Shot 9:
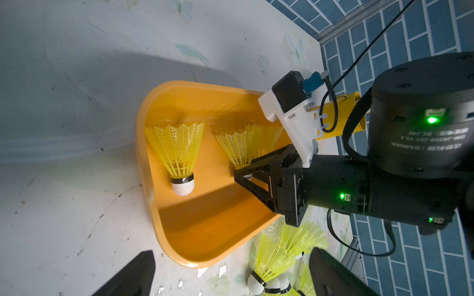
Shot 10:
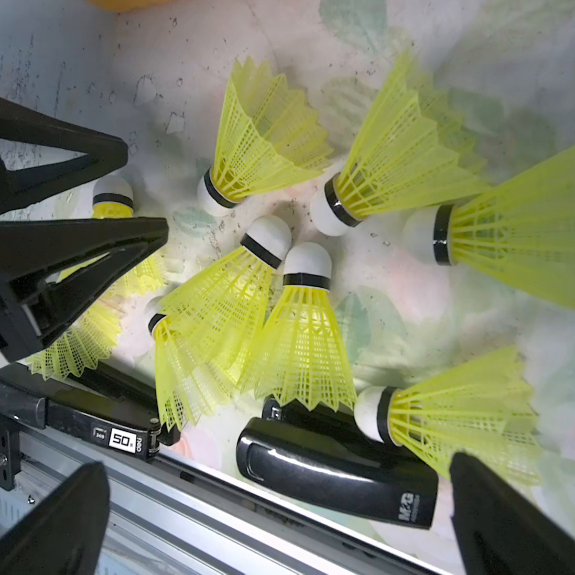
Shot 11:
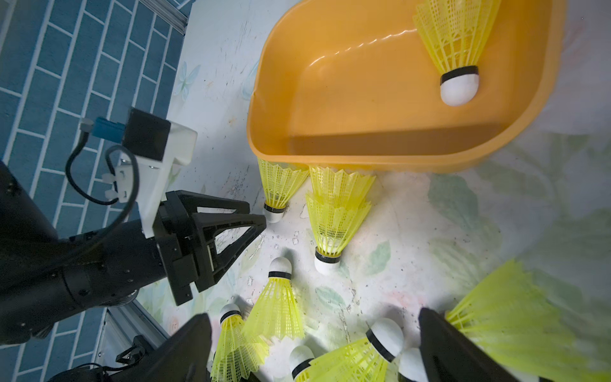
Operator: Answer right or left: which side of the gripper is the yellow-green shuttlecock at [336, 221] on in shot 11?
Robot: right
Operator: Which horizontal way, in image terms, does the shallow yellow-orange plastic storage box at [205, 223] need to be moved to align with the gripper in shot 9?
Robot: right
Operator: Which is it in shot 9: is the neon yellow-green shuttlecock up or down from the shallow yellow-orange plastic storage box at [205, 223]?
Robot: up
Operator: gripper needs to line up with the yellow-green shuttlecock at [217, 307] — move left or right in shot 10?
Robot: left
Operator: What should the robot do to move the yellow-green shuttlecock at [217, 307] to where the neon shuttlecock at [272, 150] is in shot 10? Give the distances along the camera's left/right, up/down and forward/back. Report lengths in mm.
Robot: 31 millimetres to the right, 77 millimetres up, 15 millimetres back
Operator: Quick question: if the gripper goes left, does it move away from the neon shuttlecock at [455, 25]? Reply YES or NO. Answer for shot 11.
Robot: YES
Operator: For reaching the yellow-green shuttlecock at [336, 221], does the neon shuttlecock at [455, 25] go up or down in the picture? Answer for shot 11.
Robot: down
